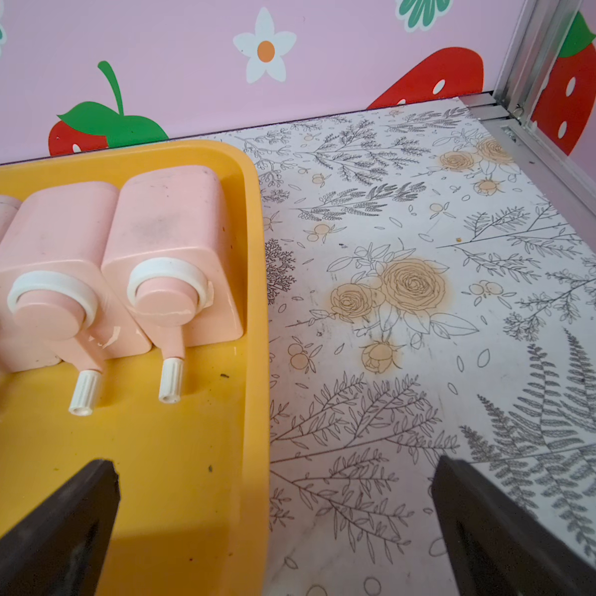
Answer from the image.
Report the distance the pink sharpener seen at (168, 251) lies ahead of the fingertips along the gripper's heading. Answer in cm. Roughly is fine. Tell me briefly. 7 centimetres.
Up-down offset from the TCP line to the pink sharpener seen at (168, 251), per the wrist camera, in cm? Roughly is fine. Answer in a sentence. That's 4 centimetres up, gripper frame.
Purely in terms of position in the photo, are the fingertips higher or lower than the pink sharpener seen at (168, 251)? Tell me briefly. The fingertips are lower in the photo.
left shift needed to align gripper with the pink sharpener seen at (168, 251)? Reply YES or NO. YES.
